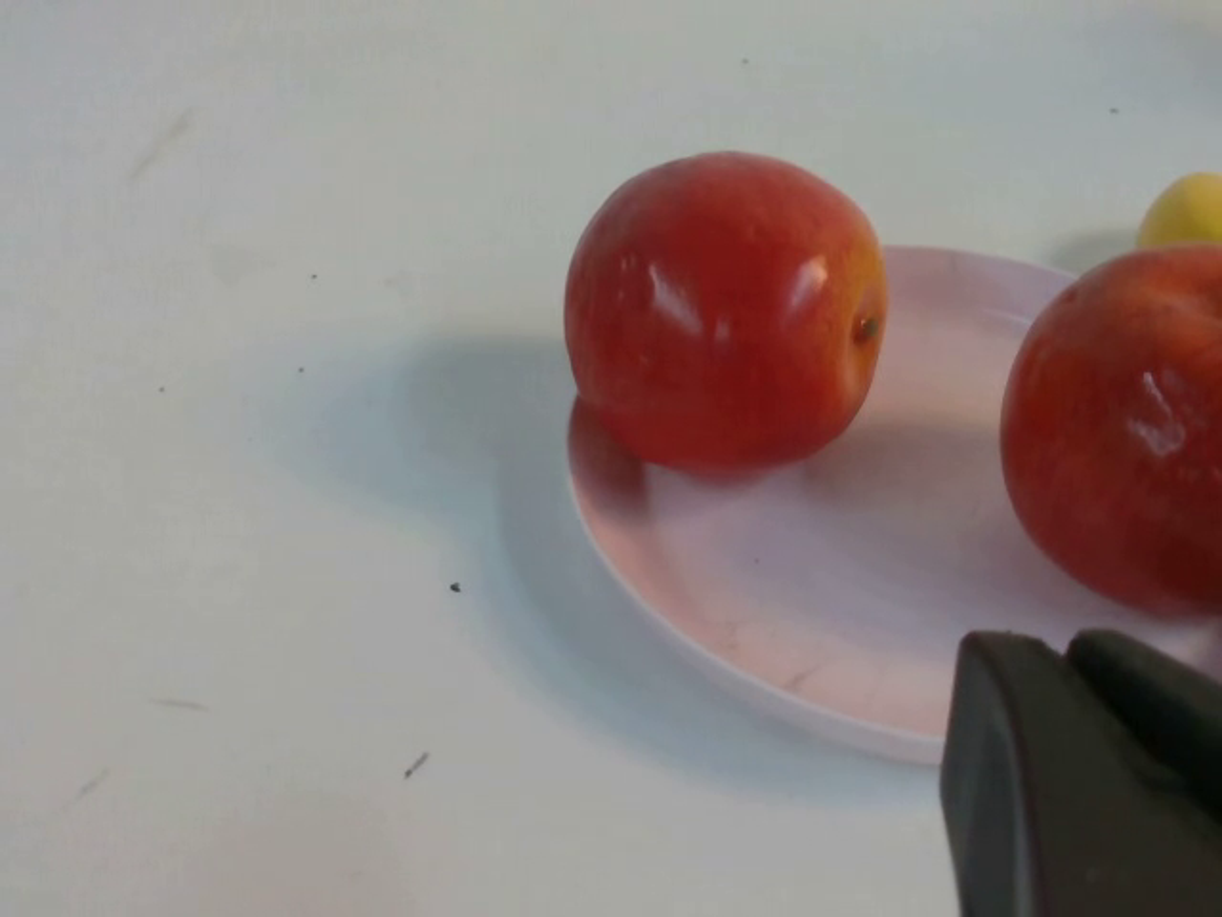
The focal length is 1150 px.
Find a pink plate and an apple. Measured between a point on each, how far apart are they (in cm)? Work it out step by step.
Pink plate: pixel (821, 583), depth ≈ 27.6 cm
Apple: pixel (1114, 390), depth ≈ 23.4 cm
Difference across the image ≈ 6.6 cm
Depth difference = 27.6 - 23.4 = 4.2 cm
Straight-line distance = √(difference across the image² + depth difference²) = √(6.6² + 4.2²) = 7.8 cm
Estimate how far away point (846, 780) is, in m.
0.238
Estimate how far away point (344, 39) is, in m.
0.527
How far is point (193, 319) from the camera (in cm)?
36.4
